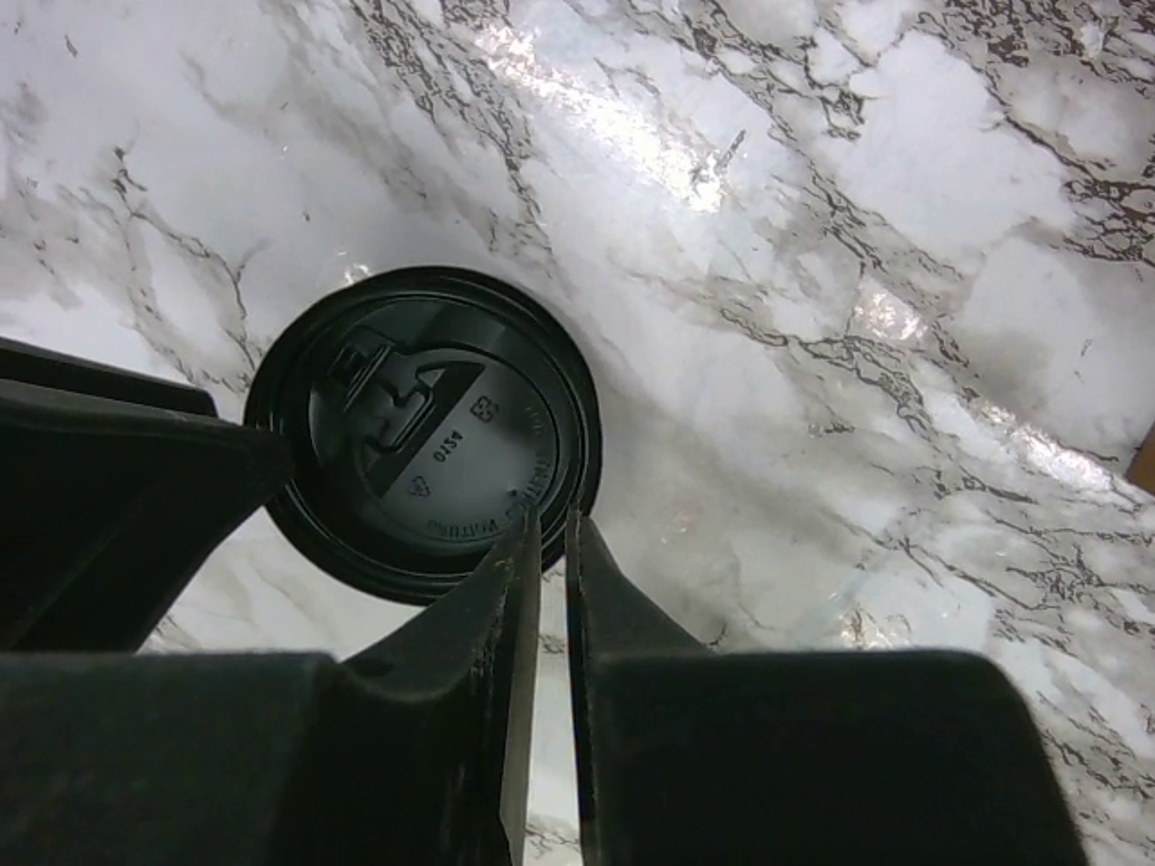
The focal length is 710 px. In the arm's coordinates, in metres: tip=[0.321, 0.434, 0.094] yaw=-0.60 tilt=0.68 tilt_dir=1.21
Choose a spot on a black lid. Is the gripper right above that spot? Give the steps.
Black lid: at (430, 397)
Spot straight below the gripper: (591, 473)
Offset right in the picture ≈ -0.044 m
Offset up in the picture ≈ 0.021 m
Picture right, in the arm's axes = (cos(yaw), sin(yaw)) = (cos(-0.60), sin(-0.60)) = (0.825, -0.565)
Picture up, in the arm's axes = (-sin(yaw), cos(yaw)) = (0.565, 0.825)
Move = offset right × picture right + offset up × picture up = -0.044 × (0.825, -0.565) + 0.021 × (0.565, 0.825) = (-0.024, 0.042) m
Target = tip + move = (0.321, 0.434) + (-0.024, 0.042) = (0.297, 0.476) m
Distance to move = √((-0.024)² + 0.042²) = 0.048 m
Lined up (within 0.02 m)? 0.048 ≥ 0.02, so no
